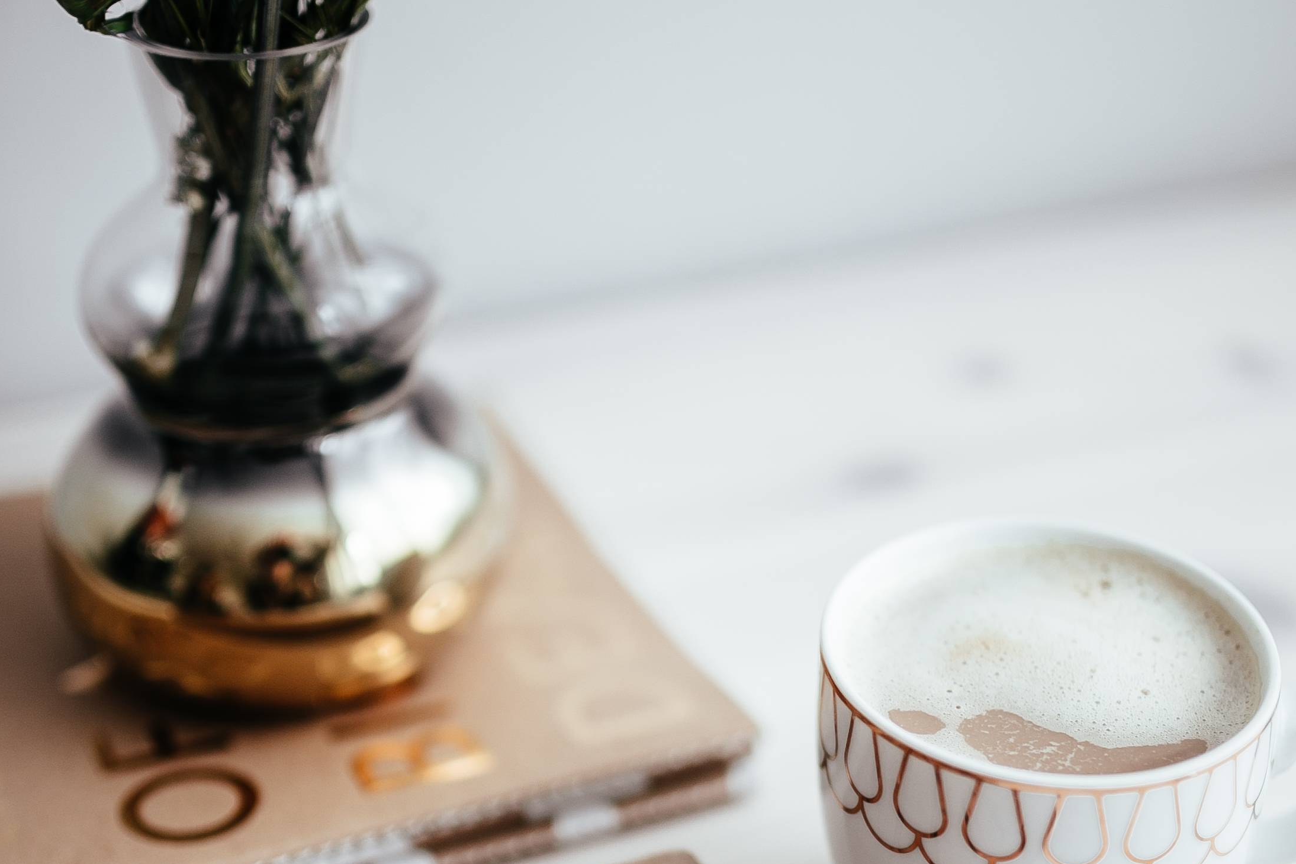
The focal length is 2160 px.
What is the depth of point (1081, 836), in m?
0.359
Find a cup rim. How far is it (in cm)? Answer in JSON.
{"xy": [1054, 535], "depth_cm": 42.3}
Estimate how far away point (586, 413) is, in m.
0.615
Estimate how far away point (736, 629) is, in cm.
52.5
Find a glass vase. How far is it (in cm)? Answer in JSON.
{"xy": [269, 411], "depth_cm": 43.7}
